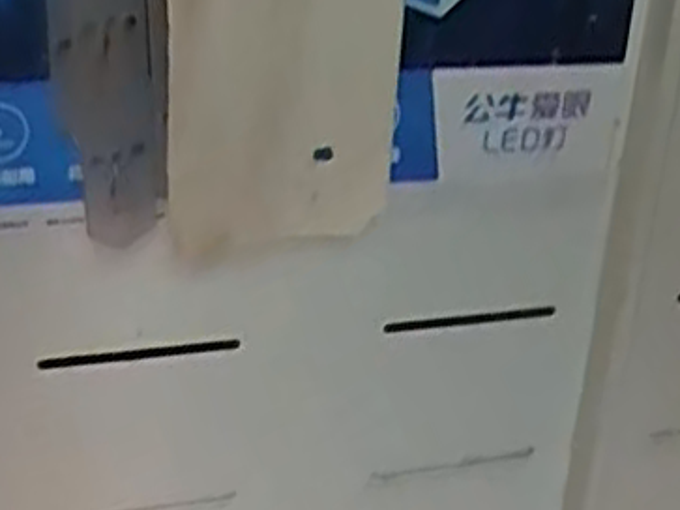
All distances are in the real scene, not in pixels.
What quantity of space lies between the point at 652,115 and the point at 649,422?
17.3 centimetres

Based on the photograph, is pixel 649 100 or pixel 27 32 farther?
pixel 649 100

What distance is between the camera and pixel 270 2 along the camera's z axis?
1.536ft

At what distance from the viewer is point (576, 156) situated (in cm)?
54.9

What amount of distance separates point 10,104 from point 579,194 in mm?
258

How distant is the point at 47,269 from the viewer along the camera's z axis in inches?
18.56

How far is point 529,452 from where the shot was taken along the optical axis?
0.61 m

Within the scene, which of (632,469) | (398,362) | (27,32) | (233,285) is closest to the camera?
(27,32)

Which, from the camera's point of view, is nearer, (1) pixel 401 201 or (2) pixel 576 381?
(1) pixel 401 201

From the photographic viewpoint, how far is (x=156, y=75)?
0.45 m

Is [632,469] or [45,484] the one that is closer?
[45,484]

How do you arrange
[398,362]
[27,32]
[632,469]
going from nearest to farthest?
[27,32] → [398,362] → [632,469]

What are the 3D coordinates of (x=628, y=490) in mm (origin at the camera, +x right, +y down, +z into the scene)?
(152, 124, 641)

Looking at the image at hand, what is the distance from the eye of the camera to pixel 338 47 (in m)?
0.48

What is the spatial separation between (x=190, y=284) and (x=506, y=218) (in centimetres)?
14.9

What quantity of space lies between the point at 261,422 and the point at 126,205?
138 millimetres

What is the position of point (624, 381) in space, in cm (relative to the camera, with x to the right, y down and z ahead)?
(14.2, 6.3, 60.8)

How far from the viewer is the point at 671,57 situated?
0.53 metres

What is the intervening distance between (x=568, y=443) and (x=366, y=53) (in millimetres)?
242

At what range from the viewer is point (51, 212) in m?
0.48

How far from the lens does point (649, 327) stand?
1.960 ft

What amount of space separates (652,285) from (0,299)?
0.30 m

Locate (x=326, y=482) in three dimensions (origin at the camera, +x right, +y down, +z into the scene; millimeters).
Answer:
(-6, 109, 580)
